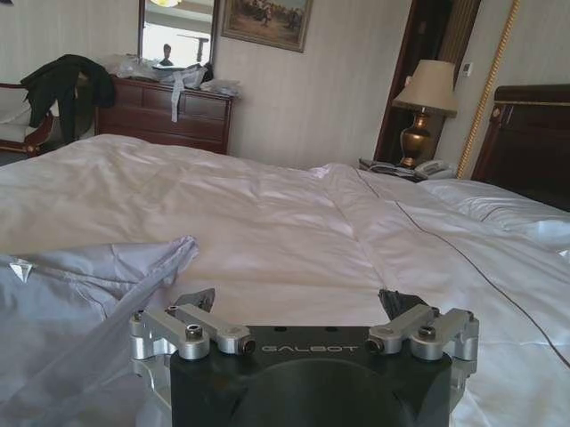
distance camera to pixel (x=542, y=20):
1796 mm
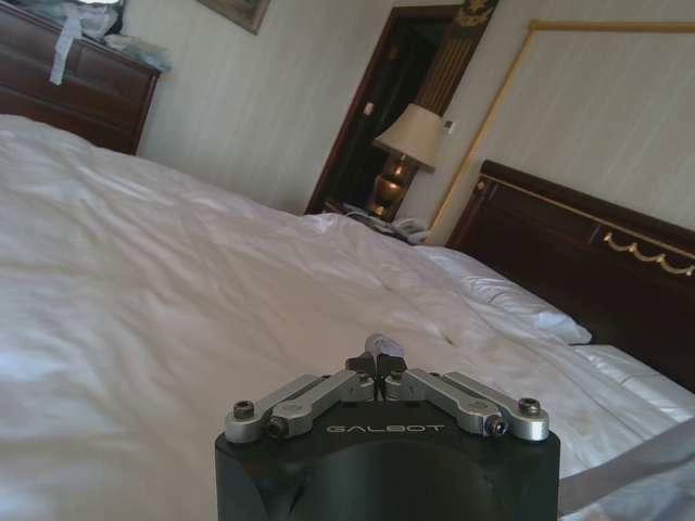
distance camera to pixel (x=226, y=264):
927 mm
